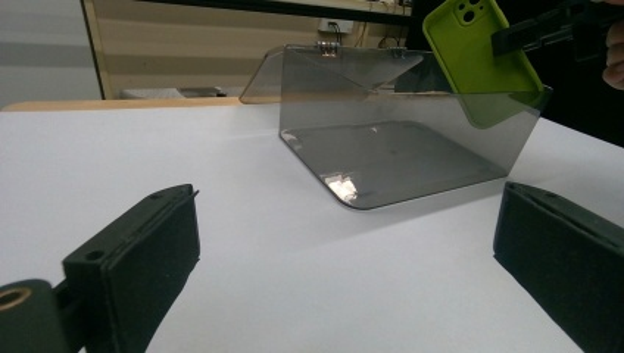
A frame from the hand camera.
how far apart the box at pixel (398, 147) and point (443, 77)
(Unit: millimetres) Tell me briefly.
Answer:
It comes to 230 millimeters.
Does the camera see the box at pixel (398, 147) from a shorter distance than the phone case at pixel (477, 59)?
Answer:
Yes
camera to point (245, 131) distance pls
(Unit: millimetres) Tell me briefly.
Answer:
Maybe 368 millimeters.
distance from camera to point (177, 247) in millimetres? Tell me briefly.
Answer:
I'd estimate 78 millimeters.
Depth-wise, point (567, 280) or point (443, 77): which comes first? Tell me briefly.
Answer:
point (567, 280)
